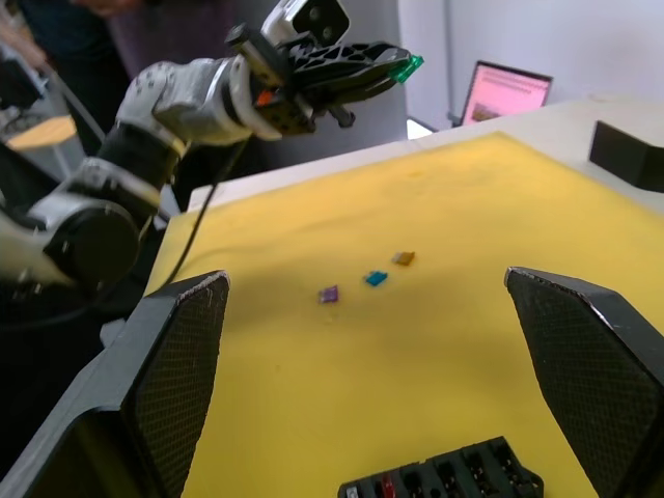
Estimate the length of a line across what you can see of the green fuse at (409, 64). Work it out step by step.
True span ≈ 2.1 cm
Edge pixels: (395, 79), (418, 56)
Span in the image = √((418 - 395)² + (79 - 56)²) = 33 px
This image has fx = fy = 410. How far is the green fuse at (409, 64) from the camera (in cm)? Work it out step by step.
Depth = focal length · true span / span in the image = 410 · 2.1 / 33 = 26.1 cm
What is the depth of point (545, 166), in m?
0.550
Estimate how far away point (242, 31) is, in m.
0.262
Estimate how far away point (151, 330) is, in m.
0.067
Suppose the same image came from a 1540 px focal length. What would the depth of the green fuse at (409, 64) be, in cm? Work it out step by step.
Depth = focal length · true span / span in the image = 1540 · 2.1 / 33 = 98.0 cm
